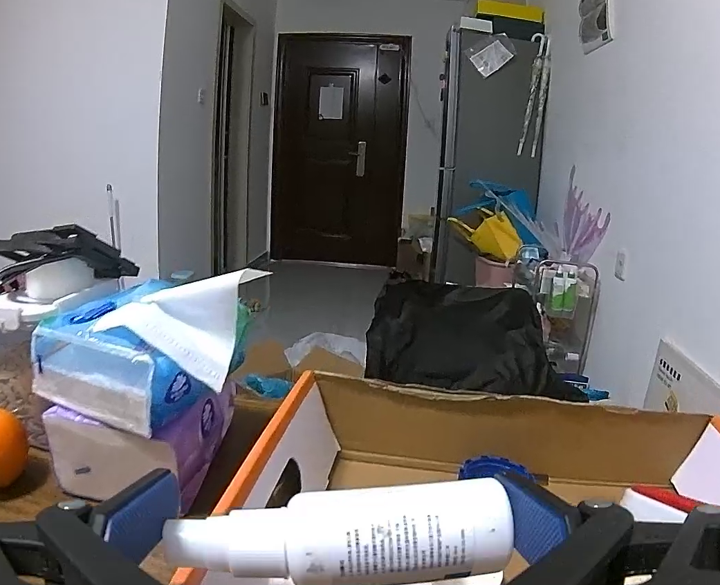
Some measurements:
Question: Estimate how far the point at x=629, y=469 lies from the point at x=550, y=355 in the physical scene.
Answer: approx. 163.9 cm

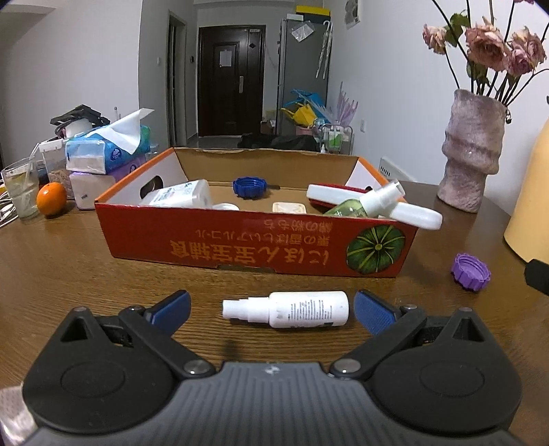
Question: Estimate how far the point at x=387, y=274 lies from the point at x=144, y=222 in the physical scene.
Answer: approx. 24.8 cm

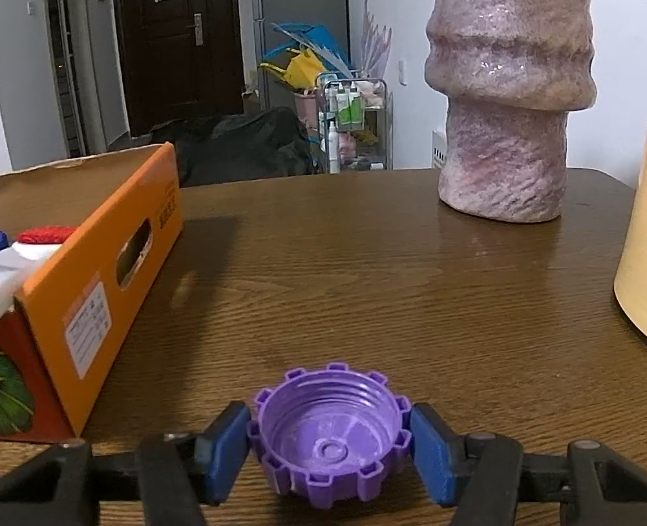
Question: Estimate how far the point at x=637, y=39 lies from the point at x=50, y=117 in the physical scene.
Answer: approx. 328.2 cm

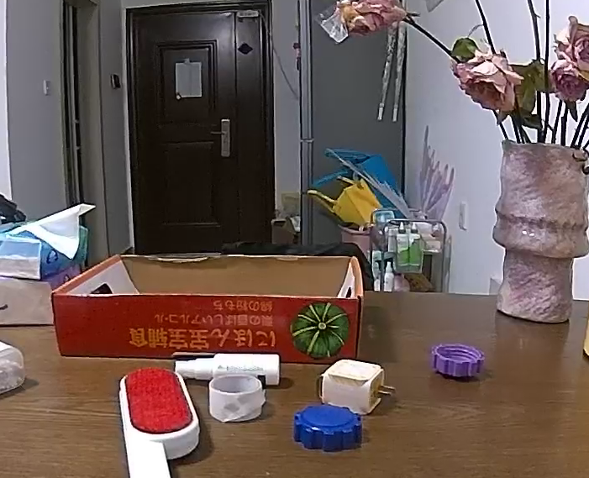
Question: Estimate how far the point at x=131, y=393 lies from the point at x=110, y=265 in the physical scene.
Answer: approx. 36.0 cm

